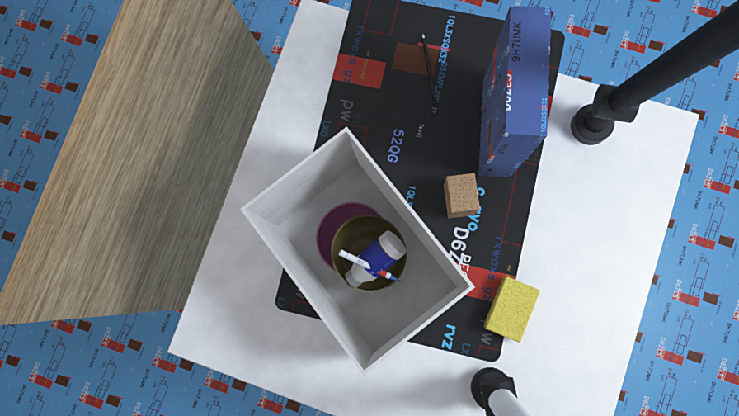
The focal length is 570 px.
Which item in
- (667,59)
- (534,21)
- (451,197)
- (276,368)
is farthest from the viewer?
(276,368)

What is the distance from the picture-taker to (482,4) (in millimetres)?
1950

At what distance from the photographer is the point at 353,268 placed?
3.009ft

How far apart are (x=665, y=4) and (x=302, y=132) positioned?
149.2 centimetres

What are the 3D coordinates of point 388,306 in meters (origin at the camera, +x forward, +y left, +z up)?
(1.021, -0.035, -0.177)

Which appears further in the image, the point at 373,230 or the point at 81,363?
the point at 81,363

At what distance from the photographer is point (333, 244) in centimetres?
93.7

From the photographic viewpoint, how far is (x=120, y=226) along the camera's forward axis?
114.7 centimetres

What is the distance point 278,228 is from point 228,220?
105 mm

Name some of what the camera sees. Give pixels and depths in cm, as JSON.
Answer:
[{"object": "box", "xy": [515, 92], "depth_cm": 77.0}, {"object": "sponge", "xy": [511, 309], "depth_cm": 97.0}, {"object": "pen", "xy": [365, 264], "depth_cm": 89.6}]

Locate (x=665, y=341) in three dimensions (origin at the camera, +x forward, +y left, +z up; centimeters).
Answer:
(175.6, -91.4, -41.2)

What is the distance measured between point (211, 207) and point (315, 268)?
0.648 metres

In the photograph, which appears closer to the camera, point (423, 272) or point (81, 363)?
point (423, 272)

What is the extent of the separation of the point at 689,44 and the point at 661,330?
1387 millimetres

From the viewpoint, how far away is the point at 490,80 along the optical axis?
3.145 ft

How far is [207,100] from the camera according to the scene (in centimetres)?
134.0

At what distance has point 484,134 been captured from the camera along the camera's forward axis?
3.256 ft

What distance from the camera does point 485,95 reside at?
40.08 inches
